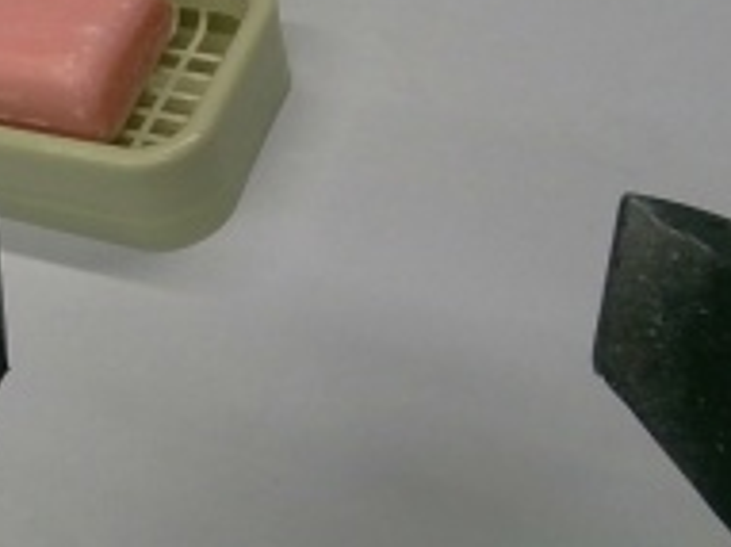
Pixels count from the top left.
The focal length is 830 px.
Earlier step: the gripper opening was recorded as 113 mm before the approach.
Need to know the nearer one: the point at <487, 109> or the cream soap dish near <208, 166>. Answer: the cream soap dish near <208, 166>
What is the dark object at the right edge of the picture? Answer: One of my gripper's fingers
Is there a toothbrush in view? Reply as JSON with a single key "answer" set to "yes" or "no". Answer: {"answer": "no"}
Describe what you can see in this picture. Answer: A pink bar of soap sits in a pale green soap dish on a plain light grey surface, with the dark tips of my gripper at the left and right edges.
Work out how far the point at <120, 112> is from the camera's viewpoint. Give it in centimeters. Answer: ~21.3 cm
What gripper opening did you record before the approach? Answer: The gripper opening I recorded before the approach was 113 mm.
